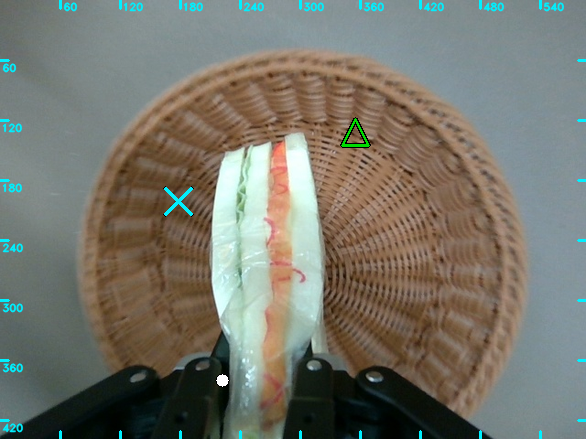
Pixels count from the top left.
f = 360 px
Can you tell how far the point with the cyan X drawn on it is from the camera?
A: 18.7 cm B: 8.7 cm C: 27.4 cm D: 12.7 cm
C: 27.4 cm
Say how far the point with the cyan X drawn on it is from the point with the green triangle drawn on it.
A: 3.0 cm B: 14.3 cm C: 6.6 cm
B: 14.3 cm
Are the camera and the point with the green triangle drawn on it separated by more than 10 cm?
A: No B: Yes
B: Yes
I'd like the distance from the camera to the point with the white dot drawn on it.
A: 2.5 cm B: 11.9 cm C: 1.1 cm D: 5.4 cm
B: 11.9 cm
